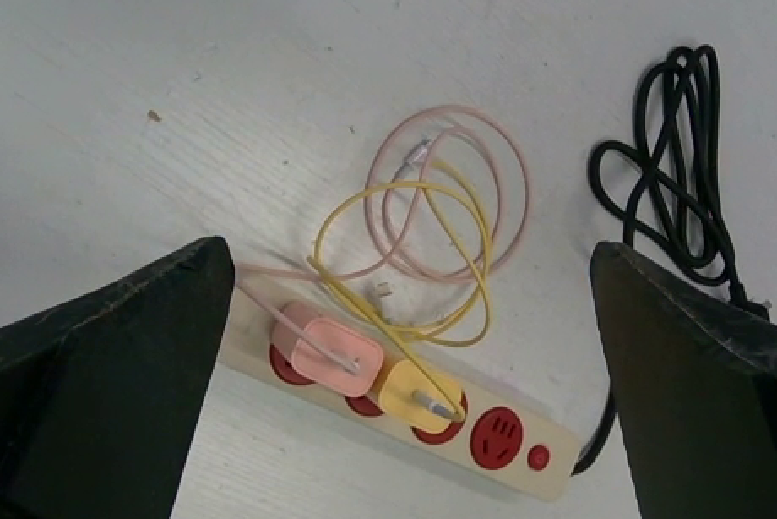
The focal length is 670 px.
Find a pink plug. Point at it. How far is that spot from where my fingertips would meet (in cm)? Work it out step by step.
Where the fingertips would meet: at (409, 257), depth ≈ 14.9 cm
Pink plug: at (350, 369), depth ≈ 30.4 cm
Ahead = object depth - fingertip depth = 30.4 - 14.9 = 15.5 cm
Right of the fingertips ≈ -3.3 cm
Down from the fingertips ≈ 6.9 cm
Distance = √(ahead² + right² + down²) = √(15.5² + (-3.3)² + 6.9²) = 17.3 cm
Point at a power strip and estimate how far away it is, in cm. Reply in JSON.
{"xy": [504, 442], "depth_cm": 39.5}
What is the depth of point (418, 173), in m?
0.405
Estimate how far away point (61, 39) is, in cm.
31.6
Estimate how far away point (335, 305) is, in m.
0.381
